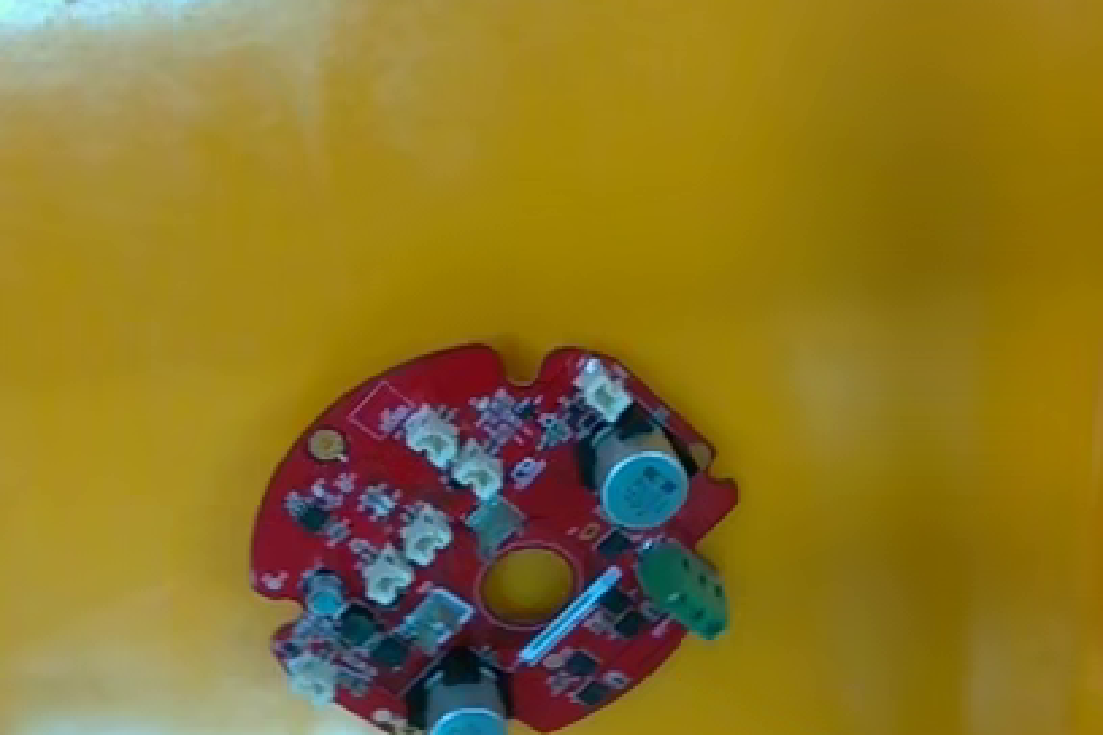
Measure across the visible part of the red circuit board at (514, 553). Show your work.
True span ≈ 8.9 cm
Endpoints: (296, 444), (683, 637)
Span in pixels = √((683 - 296)² + (637 - 444)²) = 432 px
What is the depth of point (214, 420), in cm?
20.0
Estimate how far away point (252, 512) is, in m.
0.208
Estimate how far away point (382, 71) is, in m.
0.179
